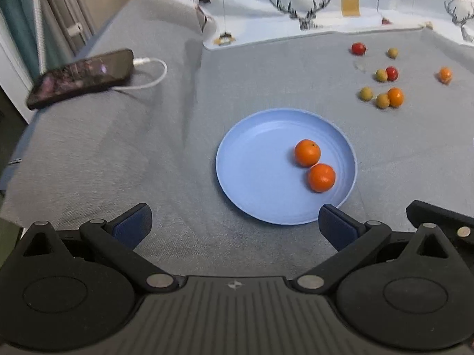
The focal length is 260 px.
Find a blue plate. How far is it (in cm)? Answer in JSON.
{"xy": [260, 177], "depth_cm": 35.6}
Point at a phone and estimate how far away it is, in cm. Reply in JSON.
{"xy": [97, 73], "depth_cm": 29.0}
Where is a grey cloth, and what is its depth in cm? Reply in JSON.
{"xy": [101, 154], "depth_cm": 23.8}
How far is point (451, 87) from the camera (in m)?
0.43
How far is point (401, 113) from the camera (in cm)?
41.0
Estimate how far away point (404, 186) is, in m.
0.32
